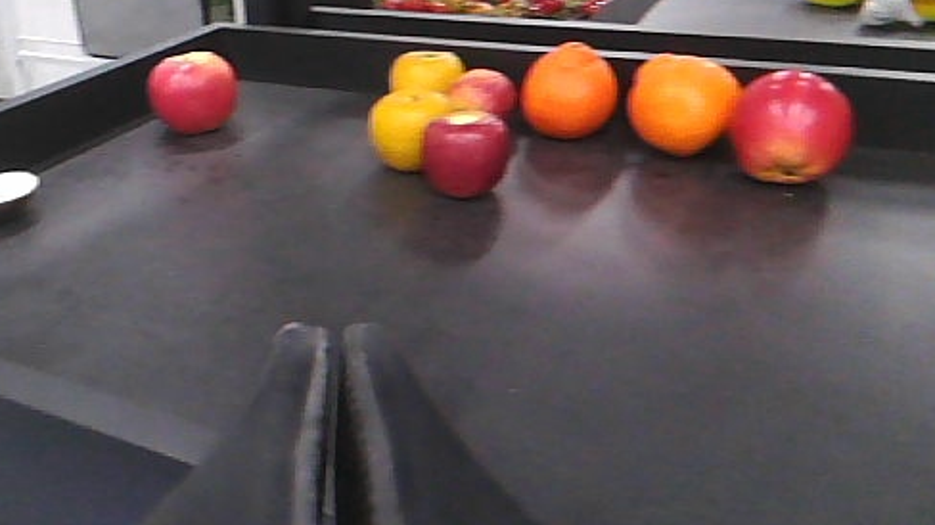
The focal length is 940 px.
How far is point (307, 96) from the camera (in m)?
1.151
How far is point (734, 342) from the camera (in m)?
0.612
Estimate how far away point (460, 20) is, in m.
1.174
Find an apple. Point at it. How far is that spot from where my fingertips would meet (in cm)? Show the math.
Where the fingertips would meet: pixel (333, 398), depth ≈ 12.0 cm
Apple: pixel (794, 123), depth ≈ 79.3 cm
Ahead = object depth − fingertip depth = 79.3 − 12.0 = 67.3 cm
Right of the fingertips ≈ 38.5 cm
Down from the fingertips ≈ -6.3 cm
Total distance = √(ahead² + right² + down²) = √(67.3² + 38.5² + (-6.3)²) = 77.8 cm
